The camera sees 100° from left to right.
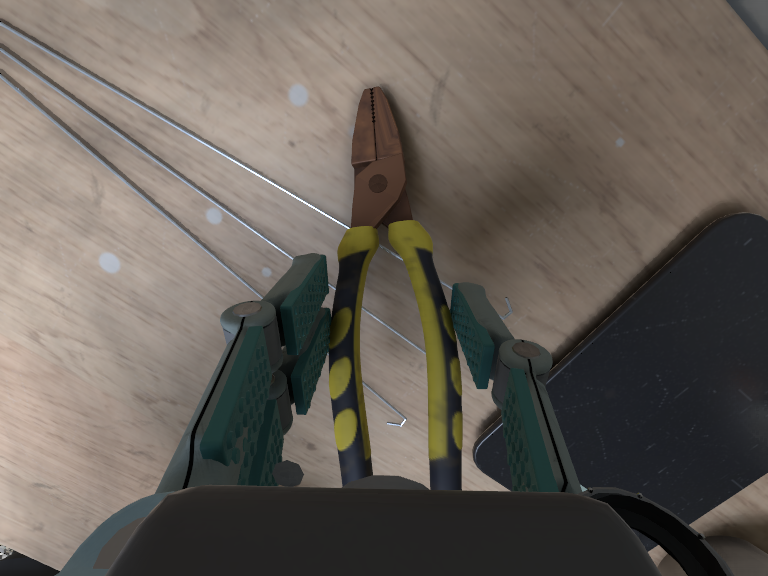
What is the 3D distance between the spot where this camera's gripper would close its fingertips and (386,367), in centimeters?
9.9

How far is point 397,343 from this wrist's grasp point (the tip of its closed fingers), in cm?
8.7

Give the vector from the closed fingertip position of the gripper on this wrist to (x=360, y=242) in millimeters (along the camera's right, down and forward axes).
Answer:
(-13, -34, 19)

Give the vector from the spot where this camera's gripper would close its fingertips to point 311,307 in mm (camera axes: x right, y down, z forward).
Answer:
(-29, -6, -15)

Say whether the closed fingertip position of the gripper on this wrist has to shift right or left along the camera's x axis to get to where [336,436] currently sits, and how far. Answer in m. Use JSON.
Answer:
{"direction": "left", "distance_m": 0.023}

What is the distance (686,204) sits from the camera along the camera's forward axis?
0.185 metres

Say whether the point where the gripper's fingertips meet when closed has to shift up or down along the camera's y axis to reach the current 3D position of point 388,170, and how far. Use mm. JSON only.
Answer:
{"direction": "up", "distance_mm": 69}

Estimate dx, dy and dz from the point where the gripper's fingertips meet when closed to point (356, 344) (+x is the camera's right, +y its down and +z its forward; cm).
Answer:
(-1.5, 1.3, 1.7)

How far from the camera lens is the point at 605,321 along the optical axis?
0.192 metres

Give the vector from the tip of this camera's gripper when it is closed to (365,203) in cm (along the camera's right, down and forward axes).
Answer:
(-1.1, -5.4, 2.3)

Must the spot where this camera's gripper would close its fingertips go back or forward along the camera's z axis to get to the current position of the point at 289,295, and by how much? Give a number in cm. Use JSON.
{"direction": "back", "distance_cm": 2.9}

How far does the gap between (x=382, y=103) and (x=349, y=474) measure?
17.4cm

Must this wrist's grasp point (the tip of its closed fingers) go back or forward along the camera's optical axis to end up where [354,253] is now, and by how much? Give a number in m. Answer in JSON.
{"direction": "forward", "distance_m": 0.019}

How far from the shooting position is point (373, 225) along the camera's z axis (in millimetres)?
153

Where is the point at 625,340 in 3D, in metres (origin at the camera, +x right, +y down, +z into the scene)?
(0.144, 0.031, 0.192)

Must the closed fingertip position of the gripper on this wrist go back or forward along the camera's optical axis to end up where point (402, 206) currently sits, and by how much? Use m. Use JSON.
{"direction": "forward", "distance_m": 0.025}

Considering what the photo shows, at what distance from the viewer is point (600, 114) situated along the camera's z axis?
0.172m

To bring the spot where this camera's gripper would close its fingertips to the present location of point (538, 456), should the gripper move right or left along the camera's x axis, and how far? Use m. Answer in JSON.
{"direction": "right", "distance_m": 0.029}
